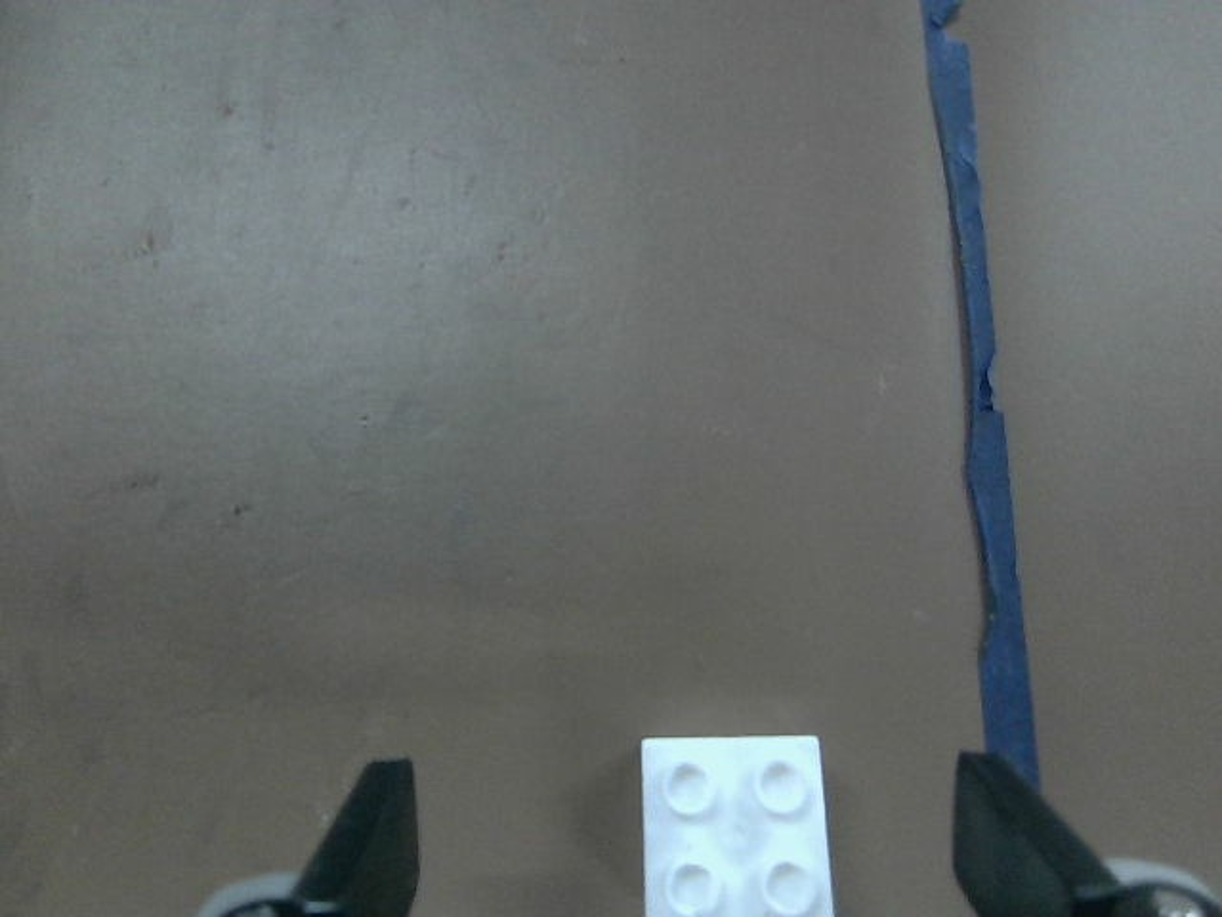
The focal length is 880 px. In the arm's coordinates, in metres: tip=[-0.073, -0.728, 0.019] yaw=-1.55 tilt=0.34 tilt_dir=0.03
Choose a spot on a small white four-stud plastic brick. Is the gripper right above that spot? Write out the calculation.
Small white four-stud plastic brick: pixel (736, 822)
Where the gripper would land: (682, 784)
Gap right in the image ~ 0.009 m
Gap up in the image ~ -0.005 m
Image right, in the arm's axes = (cos(yaw), sin(yaw)) = (cos(-1.55), sin(-1.55)) = (0.021, -1.000)
Image up, in the arm's axes = (-sin(yaw), cos(yaw)) = (1.000, 0.021)
Move = gap right * image right + gap up * image up = 0.009 * (0.021, -1.000) + (-0.005) * (1.000, 0.021) = (-0.005, -0.009) m
Goal = tip + move = (-0.073, -0.728) + (-0.005, -0.009) = (-0.078, -0.737) m
Distance to move = sqrt((-0.005)**2 + (-0.009)**2) = 0.010 m
Lined up (within 0.02 m)? 0.010 < 0.02, so yes
